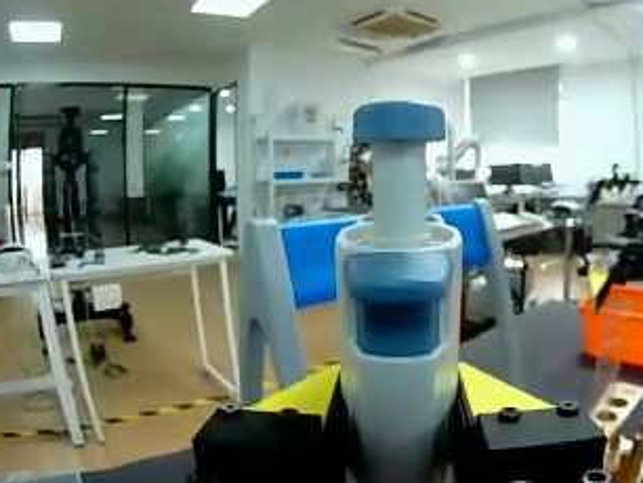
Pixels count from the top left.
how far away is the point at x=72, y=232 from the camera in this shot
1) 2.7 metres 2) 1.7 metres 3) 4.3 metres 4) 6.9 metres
1
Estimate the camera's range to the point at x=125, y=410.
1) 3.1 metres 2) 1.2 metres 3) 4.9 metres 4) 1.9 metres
4
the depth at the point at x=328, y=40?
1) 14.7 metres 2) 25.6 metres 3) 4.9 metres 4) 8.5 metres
3
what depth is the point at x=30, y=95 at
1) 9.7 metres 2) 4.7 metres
2
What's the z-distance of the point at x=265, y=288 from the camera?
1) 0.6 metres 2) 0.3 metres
2
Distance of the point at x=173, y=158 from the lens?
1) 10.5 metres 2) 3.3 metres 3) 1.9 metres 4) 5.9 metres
4
